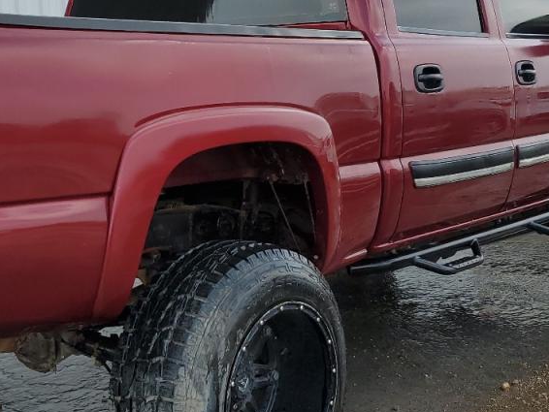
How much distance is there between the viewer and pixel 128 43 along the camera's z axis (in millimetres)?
2245

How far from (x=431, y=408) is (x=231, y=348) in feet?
4.58

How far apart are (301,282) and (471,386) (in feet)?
4.73

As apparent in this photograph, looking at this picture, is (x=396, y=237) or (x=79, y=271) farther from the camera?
(x=396, y=237)

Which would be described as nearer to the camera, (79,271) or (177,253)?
(79,271)

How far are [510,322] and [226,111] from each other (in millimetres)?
2673

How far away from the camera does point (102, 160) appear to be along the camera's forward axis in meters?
2.16

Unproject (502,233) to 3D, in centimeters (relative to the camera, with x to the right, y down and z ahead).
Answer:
(99, 12, 401)

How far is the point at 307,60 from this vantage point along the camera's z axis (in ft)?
9.20

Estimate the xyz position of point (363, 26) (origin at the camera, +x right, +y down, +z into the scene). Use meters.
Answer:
(0.31, -0.62, 3.15)

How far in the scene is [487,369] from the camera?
396cm

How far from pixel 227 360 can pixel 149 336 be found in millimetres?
214

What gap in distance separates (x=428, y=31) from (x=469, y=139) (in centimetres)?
45

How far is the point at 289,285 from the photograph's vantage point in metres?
2.58

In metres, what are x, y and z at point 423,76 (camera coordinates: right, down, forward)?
(0.53, -0.47, 3.30)

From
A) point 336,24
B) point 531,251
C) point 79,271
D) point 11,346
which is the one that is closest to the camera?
point 79,271

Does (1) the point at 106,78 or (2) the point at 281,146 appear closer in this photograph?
(1) the point at 106,78

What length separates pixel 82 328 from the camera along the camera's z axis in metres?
2.62

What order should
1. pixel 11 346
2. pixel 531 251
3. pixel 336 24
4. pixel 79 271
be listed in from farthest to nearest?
pixel 531 251
pixel 336 24
pixel 11 346
pixel 79 271

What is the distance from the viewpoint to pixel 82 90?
2.11m

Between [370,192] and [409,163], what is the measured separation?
0.27 metres

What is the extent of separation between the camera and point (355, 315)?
4.80 meters

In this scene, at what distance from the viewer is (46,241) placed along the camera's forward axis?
206cm
